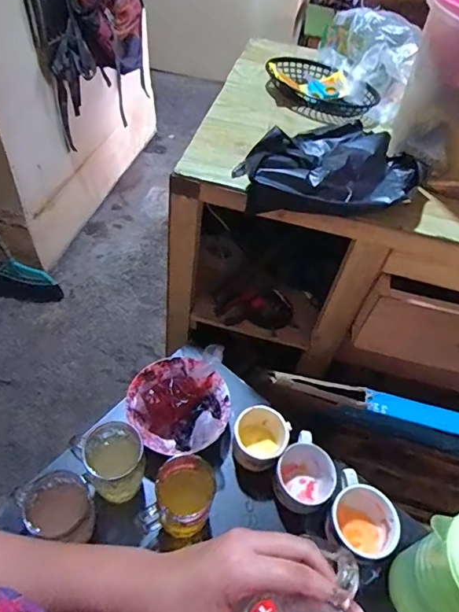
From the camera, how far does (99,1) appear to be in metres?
1.42

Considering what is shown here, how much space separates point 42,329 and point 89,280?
0.918 ft

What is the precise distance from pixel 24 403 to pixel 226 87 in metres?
1.28

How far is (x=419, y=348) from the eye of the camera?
75.8cm

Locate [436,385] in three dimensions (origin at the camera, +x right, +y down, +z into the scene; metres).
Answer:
(0.403, 0.151, 0.922)

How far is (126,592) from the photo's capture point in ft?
1.08

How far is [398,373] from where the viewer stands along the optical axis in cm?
90.8

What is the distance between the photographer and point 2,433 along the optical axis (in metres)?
1.56

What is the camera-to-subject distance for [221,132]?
2.451 ft

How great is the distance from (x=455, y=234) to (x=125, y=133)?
2.03 meters

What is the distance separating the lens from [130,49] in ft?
5.46

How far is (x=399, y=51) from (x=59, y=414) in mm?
1492

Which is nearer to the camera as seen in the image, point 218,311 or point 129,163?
point 218,311

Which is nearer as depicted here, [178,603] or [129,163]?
[178,603]

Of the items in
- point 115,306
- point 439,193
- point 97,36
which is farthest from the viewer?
point 115,306

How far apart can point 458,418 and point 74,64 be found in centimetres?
163.4

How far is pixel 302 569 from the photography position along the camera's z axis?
0.985ft

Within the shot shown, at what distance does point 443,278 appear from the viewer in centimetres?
68.8

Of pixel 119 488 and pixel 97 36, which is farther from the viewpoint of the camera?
pixel 97 36

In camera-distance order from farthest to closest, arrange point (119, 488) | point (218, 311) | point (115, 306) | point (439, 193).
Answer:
point (115, 306), point (218, 311), point (439, 193), point (119, 488)

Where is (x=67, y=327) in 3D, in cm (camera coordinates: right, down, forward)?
(-62.6, 8.0, 176.8)

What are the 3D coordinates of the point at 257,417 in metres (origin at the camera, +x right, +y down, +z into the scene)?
(0.042, 0.170, 0.727)

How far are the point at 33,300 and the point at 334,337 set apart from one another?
1.42 metres
